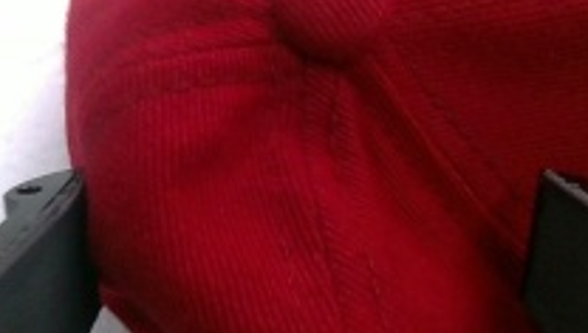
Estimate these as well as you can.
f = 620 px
Do you think the point at (578,26) or the point at (18,91) is closer to the camera?
It's the point at (578,26).

What's the depth to the point at (510,275)?
Approximately 10.3 cm.

Measure how far the point at (583,26) and the point at (510,275) are from each other.
Somewhere around 4.0 cm.

What's the camera's distance to the point at (583,26)?
That's 9.5 cm.

More than 10 cm between the camera and the point at (230,328)?
No

Where along the depth axis is the point at (63,134), counting from the camera?
About 16.4 cm from the camera.

how far the point at (578,26) from the point at (63,134)
They're about 12.7 cm apart.

From this vantage point, how far off is the point at (4,159)?
The depth is 15.4 cm.

